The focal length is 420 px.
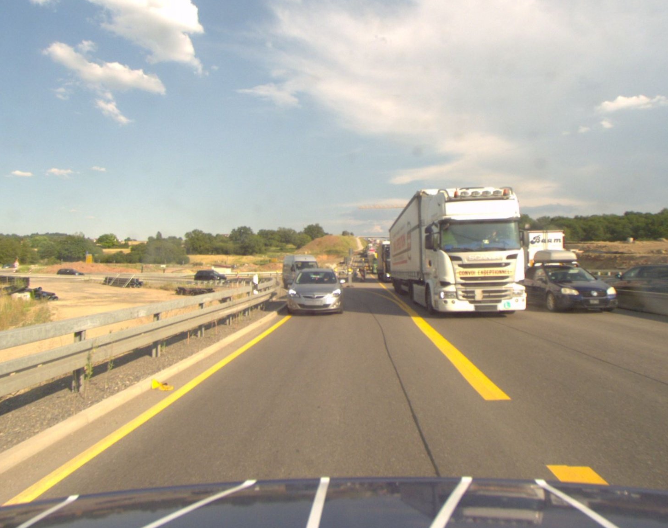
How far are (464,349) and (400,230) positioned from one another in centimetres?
1358

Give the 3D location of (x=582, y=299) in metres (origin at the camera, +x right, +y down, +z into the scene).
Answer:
(7.48, 1.06, 12.77)

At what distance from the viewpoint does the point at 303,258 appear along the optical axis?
31.3 meters

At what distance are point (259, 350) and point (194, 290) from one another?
3303cm

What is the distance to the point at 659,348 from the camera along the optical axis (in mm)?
7975

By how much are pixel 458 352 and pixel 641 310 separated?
26.6ft

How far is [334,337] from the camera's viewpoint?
9618mm

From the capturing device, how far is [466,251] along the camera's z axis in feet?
39.1

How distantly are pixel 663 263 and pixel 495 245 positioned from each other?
34737 mm

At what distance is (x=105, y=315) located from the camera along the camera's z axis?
20687 millimetres

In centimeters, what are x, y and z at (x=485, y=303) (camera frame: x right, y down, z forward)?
(419, 110, 1169)

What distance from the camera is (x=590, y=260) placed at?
49469 millimetres

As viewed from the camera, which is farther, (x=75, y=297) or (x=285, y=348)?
(x=75, y=297)

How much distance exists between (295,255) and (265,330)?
826 inches

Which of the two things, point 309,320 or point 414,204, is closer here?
point 309,320

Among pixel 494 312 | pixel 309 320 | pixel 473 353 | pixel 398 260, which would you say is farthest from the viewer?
pixel 398 260

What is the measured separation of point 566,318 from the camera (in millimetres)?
12345

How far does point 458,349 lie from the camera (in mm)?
8045

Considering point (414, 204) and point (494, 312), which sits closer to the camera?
point (494, 312)

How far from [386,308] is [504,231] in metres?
5.12

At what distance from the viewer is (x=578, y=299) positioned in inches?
504

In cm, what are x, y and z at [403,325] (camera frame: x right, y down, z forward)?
(185, 165, 1130)

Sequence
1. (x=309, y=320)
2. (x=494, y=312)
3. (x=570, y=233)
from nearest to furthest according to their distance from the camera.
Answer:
(x=494, y=312), (x=309, y=320), (x=570, y=233)
